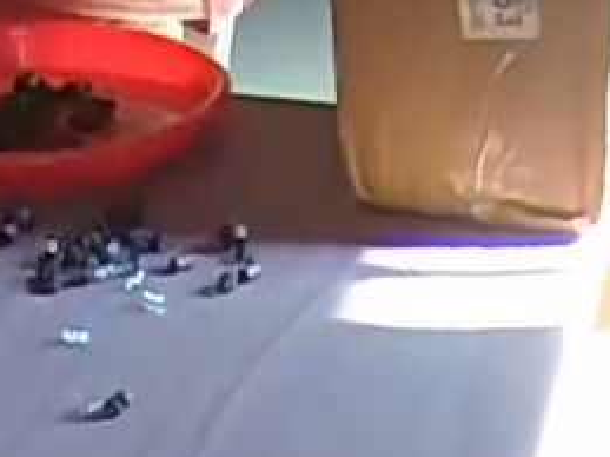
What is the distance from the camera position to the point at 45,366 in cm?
66.6

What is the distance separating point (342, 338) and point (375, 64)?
16.8cm

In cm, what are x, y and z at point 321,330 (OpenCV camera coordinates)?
(0.8, 5.0, 69.8)

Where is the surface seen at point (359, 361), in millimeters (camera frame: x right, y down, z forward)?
(25, 61, 660)

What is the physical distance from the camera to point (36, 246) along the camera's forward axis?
0.75 metres

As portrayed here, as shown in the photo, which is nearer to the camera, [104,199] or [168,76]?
[104,199]

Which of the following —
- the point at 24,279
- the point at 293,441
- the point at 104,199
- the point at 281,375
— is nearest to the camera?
the point at 293,441

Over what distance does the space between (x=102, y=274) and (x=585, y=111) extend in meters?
0.27

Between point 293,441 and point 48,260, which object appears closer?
point 293,441

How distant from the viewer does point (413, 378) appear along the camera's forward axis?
644 mm

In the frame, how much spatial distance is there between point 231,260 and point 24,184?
0.457ft

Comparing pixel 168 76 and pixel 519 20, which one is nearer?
pixel 519 20

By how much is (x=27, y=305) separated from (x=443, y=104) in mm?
245

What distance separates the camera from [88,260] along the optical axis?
2.426 ft

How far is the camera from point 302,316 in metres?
0.71

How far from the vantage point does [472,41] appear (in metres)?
0.73

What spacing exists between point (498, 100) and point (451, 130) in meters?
0.04

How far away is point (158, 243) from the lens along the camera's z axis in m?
0.75

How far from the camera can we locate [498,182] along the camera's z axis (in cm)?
76.8

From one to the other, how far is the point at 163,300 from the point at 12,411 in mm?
109

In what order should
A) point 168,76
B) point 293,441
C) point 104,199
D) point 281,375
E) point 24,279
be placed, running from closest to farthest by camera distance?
1. point 293,441
2. point 281,375
3. point 24,279
4. point 104,199
5. point 168,76

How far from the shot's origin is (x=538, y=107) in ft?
2.55

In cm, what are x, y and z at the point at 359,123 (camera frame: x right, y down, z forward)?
(3.1, -5.9, 81.3)
